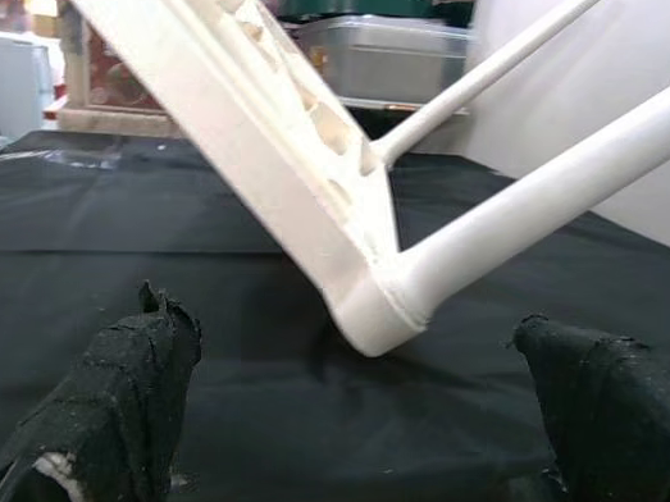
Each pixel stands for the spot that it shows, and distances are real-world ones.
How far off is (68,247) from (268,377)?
0.25m

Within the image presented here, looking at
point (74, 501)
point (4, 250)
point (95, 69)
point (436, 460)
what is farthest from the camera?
point (95, 69)

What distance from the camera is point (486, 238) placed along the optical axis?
0.27 m

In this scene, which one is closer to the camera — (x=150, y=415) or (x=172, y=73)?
(x=150, y=415)

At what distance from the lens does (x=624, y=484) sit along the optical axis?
71 millimetres

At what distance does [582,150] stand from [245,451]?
21.2 centimetres

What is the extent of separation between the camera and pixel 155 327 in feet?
0.28

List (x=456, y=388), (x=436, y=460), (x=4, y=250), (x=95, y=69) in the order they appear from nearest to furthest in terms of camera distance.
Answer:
1. (x=436, y=460)
2. (x=456, y=388)
3. (x=4, y=250)
4. (x=95, y=69)

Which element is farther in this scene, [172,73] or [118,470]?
[172,73]

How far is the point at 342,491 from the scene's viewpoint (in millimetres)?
217

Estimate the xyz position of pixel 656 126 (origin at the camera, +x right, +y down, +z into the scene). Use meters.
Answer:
(0.146, -0.057, 0.239)

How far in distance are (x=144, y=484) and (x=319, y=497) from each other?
157 millimetres

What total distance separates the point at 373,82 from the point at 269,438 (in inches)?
32.81

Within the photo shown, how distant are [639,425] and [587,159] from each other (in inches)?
8.05

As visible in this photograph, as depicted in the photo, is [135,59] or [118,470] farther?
[135,59]

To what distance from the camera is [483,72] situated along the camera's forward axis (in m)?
0.73

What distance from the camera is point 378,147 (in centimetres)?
74.0

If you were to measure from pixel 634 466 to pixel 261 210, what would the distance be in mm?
242

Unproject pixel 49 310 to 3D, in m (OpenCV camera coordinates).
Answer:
(-0.187, 0.039, 0.335)

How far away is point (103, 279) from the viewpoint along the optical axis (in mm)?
388

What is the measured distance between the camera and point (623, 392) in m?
0.07

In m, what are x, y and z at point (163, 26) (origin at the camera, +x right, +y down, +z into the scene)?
(-0.084, -0.109, 0.255)

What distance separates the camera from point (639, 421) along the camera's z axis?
70 millimetres
